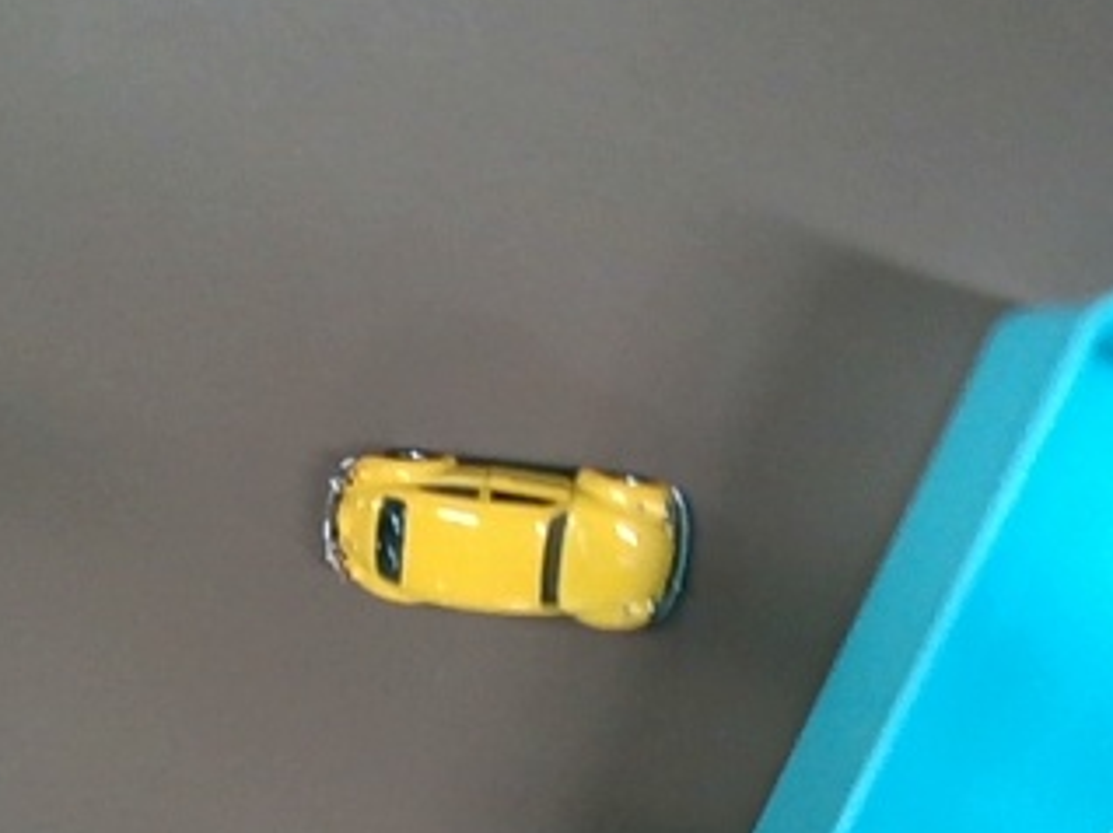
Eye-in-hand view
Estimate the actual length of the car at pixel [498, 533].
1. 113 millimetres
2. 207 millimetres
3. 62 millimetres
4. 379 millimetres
1
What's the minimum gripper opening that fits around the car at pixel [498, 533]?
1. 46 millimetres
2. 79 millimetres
1
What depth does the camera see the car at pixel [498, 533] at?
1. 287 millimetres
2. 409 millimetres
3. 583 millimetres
2
